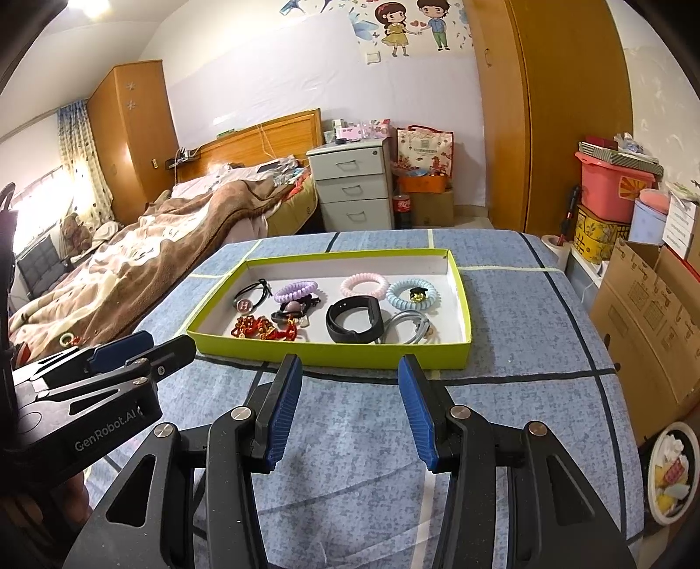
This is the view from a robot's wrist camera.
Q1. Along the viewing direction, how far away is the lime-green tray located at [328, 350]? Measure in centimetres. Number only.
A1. 20.9

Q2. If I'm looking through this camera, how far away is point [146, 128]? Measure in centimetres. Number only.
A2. 146.1

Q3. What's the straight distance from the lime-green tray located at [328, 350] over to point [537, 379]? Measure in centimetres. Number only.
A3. 17.5

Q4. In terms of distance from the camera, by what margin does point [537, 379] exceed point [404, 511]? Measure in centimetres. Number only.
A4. 5.0

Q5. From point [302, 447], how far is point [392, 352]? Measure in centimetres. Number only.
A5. 9.8

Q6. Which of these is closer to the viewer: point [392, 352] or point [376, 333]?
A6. point [392, 352]

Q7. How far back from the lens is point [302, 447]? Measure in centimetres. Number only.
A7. 16.8

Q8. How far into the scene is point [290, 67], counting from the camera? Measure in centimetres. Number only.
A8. 132.7

